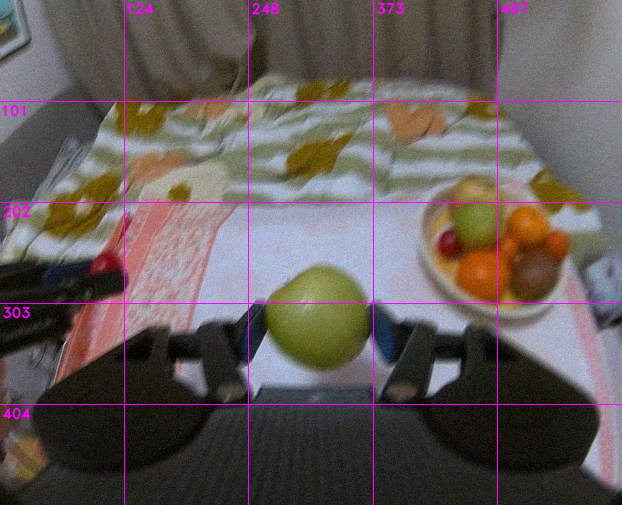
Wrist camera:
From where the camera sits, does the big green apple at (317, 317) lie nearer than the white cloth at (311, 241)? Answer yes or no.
Yes.
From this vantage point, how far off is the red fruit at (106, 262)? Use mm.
173
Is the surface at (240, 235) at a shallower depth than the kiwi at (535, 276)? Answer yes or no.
No.
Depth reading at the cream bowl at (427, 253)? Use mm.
282
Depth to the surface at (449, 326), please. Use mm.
262
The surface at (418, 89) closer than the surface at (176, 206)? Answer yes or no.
No.
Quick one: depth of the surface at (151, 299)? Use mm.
325
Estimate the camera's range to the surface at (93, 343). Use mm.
284
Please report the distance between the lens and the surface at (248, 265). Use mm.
343
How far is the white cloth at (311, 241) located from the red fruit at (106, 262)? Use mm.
235
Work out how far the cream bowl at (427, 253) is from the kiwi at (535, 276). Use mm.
125
